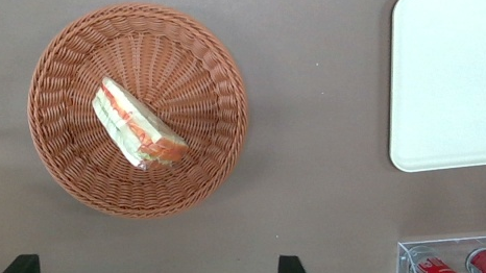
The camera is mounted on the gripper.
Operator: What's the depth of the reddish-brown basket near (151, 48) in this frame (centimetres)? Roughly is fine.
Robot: 56 cm.
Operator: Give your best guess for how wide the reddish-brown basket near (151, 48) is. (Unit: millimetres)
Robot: 290 mm.
